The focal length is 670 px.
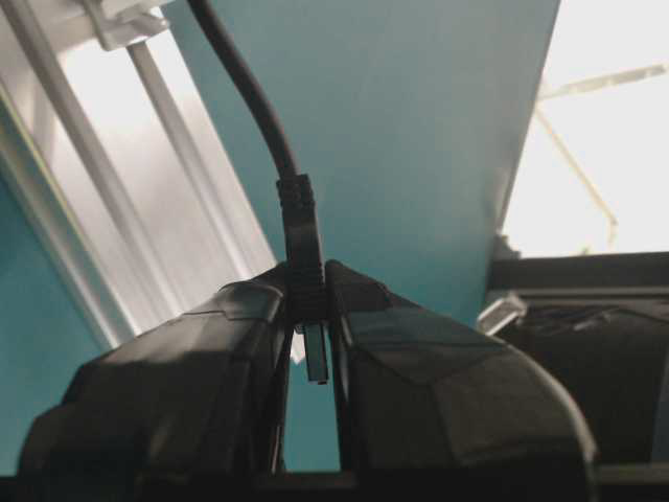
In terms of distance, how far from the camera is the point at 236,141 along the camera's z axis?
0.260 metres

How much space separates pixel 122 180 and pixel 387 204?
0.499 ft

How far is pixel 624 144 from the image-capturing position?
1.895 ft

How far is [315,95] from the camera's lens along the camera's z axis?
11.48 inches

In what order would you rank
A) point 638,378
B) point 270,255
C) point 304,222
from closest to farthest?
point 304,222 < point 270,255 < point 638,378

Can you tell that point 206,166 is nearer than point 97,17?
No

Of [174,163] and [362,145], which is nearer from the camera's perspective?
[174,163]

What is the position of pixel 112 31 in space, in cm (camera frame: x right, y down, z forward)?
(-6.1, -6.2, 19.2)

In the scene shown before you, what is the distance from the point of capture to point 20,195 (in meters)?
0.198

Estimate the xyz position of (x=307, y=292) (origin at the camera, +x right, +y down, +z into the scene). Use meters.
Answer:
(-0.003, 0.011, 0.153)

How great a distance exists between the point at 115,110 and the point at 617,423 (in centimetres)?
43.5

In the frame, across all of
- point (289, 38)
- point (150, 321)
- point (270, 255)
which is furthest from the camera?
point (289, 38)

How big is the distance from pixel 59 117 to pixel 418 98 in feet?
0.670

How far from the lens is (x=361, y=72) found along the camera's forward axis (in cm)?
31.4

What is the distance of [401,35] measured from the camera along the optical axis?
1.108ft

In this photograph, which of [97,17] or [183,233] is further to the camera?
[183,233]

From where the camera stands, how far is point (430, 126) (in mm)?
350

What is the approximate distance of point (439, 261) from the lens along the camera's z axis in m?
0.347

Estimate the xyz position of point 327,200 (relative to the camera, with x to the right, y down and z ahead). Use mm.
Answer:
(2, -20, 293)

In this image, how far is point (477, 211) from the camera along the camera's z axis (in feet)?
1.233

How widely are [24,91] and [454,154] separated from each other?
239 millimetres

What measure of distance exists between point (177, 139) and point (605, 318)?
9.47 inches

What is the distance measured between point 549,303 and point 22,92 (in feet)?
0.907
